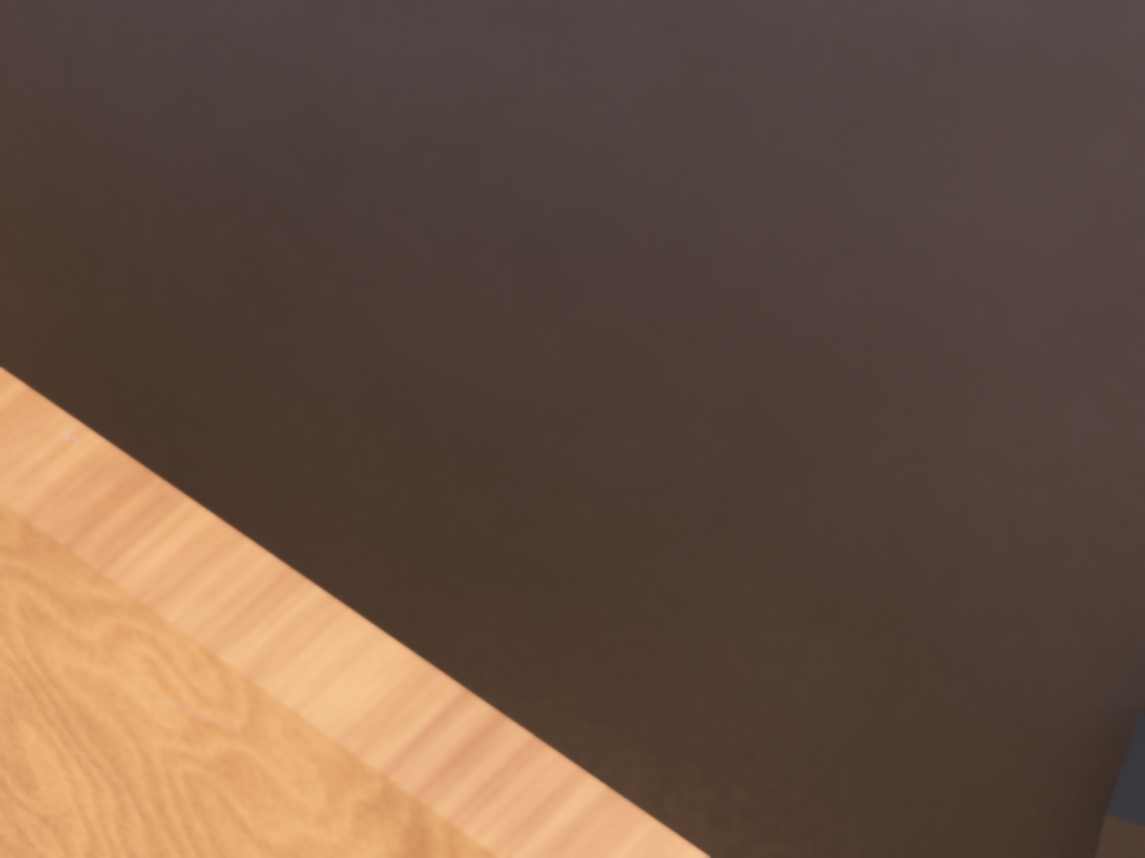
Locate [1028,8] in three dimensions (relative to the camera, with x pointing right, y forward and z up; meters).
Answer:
(0.071, 0.486, 0.066)

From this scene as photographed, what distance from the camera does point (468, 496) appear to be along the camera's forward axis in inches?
25.10

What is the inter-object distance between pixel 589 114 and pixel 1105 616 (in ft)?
0.463

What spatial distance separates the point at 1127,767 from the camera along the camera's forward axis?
23.42 inches

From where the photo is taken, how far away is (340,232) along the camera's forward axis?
1.939 feet

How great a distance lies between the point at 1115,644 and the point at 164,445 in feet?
0.683

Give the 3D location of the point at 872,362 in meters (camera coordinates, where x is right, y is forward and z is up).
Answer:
(0.054, 0.561, 0.012)

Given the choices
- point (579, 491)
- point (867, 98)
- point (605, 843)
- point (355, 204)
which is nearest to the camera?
point (605, 843)

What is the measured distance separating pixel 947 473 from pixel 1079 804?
0.097m

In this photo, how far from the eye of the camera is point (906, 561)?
0.599 m

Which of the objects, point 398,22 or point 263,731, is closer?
point 263,731

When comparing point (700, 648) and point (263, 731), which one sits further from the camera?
point (700, 648)

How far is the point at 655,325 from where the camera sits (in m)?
0.576

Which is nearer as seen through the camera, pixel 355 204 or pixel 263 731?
pixel 263 731

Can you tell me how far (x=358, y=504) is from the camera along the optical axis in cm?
65.5

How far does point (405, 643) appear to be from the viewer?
2.254 feet

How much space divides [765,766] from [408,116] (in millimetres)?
183

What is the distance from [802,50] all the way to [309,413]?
167mm

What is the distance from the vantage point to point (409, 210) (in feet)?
1.898

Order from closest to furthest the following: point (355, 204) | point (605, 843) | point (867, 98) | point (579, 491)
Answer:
point (605, 843), point (867, 98), point (355, 204), point (579, 491)

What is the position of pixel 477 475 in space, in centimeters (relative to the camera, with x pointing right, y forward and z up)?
(-1.9, 63.1, -0.9)

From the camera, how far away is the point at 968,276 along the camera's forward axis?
535mm

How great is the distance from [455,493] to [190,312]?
0.066m
